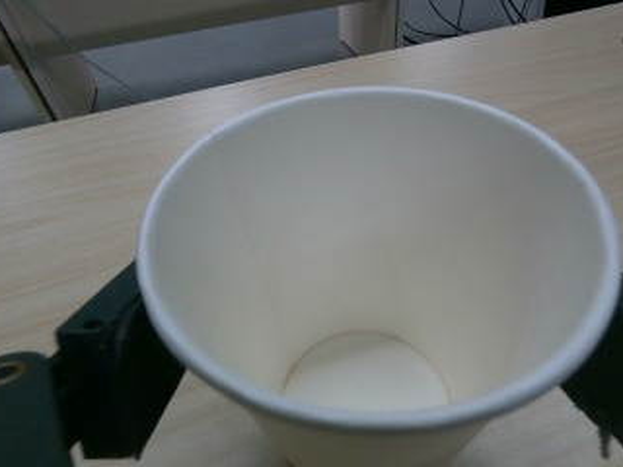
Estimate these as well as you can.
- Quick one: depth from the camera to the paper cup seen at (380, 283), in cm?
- Approximately 13.0 cm.
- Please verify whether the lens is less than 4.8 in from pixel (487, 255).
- Yes
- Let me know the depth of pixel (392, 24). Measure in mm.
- Depth: 1492 mm.
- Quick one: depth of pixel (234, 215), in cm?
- I'd estimate 9.8 cm.
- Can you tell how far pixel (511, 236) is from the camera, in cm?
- Roughly 8.7 cm.
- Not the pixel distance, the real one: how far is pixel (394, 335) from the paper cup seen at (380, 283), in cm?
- My estimate is 2.9 cm.
